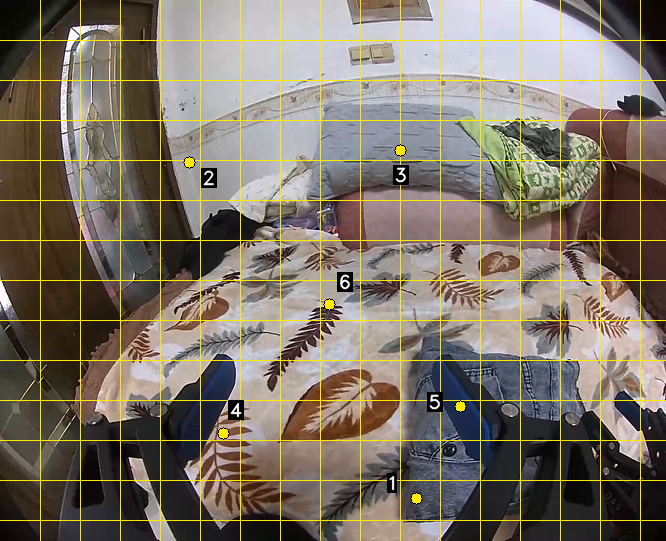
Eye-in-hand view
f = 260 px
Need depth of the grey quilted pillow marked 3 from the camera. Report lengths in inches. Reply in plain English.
Approximately 25.9 in.
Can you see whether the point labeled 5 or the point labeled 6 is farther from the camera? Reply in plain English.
The point labeled 6 is further.
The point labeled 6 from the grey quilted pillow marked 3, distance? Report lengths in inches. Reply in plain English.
Best guess: 19.8 in.
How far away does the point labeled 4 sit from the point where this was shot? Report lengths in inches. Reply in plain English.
11.2 in, roughly.
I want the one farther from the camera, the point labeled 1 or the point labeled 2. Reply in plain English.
The point labeled 2 is the farther one.
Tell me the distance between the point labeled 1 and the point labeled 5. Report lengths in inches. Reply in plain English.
I get 7.9 in.
